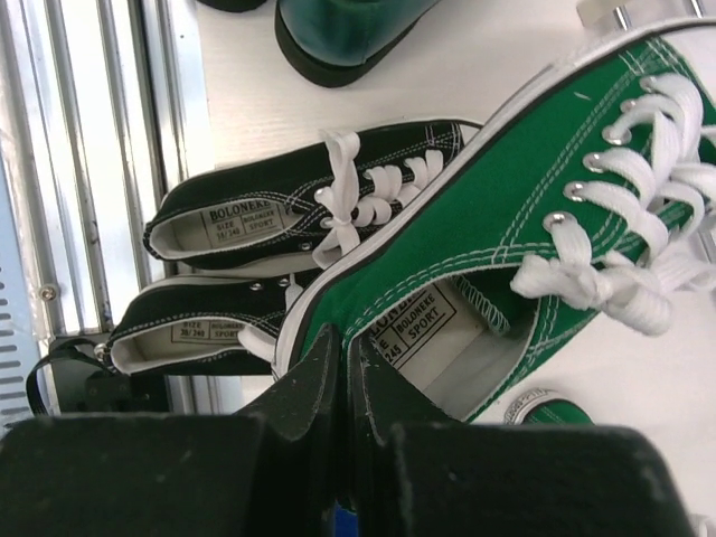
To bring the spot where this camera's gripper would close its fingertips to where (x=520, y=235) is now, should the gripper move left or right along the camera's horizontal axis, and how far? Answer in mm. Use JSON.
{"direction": "right", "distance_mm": 52}

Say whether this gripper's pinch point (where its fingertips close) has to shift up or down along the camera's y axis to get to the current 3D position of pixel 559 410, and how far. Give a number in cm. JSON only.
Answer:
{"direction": "down", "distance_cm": 8.8}

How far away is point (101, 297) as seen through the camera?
29.9 cm

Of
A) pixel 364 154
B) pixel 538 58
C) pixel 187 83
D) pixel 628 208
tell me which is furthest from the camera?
pixel 538 58

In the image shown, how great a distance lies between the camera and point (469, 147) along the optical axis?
0.572 ft

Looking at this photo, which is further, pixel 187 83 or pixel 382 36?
pixel 187 83

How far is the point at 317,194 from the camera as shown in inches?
9.53

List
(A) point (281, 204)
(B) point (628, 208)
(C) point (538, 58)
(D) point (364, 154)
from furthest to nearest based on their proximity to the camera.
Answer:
(C) point (538, 58), (D) point (364, 154), (A) point (281, 204), (B) point (628, 208)

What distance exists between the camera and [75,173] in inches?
11.22

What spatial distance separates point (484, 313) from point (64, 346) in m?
0.282

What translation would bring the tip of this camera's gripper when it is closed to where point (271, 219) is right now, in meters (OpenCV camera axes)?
(-0.046, -0.051, 0.105)

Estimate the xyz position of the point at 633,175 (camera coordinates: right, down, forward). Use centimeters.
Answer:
(8.7, -3.1, 13.6)

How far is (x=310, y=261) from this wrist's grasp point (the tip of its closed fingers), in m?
0.145

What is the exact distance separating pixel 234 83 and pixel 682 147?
25.8cm

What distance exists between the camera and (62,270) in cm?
29.1

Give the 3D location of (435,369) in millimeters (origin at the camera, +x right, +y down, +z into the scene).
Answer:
(28, 34, 155)

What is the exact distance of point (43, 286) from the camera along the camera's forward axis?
11.33 inches

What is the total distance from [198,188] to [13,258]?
14.2 cm

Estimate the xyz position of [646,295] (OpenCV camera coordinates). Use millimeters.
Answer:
(81, 7, 122)

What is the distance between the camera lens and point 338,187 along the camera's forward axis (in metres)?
0.235

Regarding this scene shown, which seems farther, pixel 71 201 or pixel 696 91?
pixel 71 201

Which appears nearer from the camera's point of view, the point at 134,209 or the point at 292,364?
the point at 292,364

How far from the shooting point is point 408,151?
279 millimetres

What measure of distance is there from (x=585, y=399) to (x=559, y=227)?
317mm

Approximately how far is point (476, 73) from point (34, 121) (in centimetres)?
30.2

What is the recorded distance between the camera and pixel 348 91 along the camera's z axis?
0.308 meters

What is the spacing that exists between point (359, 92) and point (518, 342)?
0.233 meters
